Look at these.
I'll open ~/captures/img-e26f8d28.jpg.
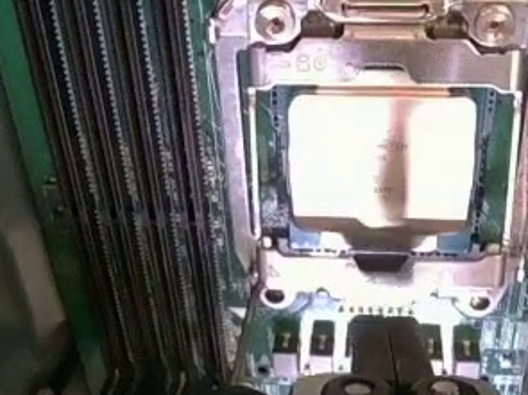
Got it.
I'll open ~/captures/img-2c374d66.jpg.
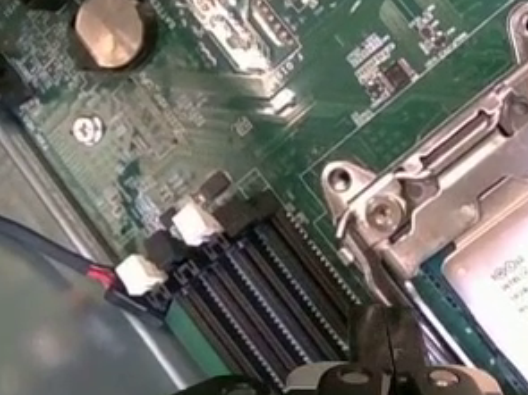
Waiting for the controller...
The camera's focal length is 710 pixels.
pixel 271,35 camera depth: 16.9cm
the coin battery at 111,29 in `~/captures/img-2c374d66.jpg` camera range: 17.8cm
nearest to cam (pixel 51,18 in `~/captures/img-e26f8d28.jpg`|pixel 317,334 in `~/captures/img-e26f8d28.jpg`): pixel 51,18 in `~/captures/img-e26f8d28.jpg`
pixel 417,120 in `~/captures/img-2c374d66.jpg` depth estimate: 15.9cm
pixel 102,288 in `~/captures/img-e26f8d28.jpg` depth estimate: 20.4cm
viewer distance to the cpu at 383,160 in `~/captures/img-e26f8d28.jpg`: 16.1cm
